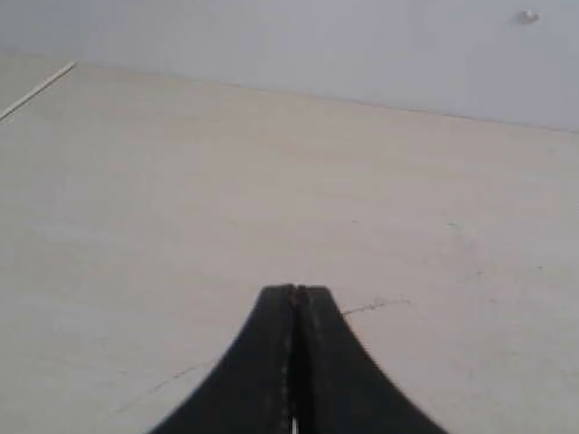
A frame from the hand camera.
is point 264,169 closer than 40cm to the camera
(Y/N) N
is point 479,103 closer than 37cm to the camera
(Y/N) N
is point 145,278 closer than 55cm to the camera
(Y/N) Y
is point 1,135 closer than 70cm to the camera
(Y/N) Y
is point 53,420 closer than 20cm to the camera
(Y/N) N
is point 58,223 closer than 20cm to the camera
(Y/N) N
